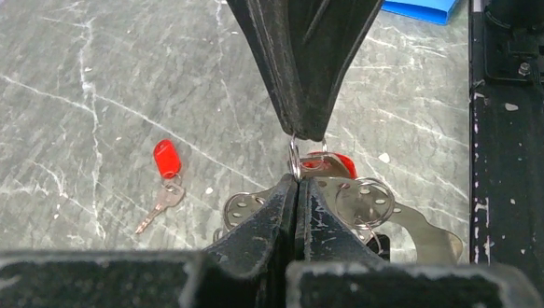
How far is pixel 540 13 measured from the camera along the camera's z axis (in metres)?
0.37

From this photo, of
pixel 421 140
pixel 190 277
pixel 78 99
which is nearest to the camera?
pixel 190 277

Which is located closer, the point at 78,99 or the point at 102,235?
the point at 102,235

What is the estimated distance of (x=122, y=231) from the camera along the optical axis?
0.37 m

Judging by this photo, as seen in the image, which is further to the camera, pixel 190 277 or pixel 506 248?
pixel 506 248

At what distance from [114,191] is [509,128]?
0.37 m

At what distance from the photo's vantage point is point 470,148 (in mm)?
339

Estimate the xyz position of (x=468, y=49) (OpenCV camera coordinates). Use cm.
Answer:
(21.1, -11.2, 40.6)

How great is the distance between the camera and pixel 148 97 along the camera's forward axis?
1.537 feet

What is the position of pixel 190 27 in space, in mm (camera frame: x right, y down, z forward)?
(-105, -166, 534)

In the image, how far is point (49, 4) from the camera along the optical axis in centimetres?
64.6

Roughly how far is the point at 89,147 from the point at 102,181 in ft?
0.17

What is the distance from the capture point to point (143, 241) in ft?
1.18

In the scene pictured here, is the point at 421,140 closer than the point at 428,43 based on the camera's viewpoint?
Yes

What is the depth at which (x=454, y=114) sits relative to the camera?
0.36 meters

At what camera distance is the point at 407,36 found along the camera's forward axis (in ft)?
1.44

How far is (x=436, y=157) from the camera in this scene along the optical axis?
0.34 metres

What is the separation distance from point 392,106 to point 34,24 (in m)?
0.54

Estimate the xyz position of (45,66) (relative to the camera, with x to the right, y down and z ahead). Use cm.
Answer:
(-29.0, -11.3, 54.7)

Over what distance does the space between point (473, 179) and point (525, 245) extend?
65 mm

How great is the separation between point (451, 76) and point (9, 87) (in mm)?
527

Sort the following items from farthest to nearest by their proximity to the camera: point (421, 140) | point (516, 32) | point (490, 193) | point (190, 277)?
point (516, 32) > point (421, 140) > point (490, 193) > point (190, 277)

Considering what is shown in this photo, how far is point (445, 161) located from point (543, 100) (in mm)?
115
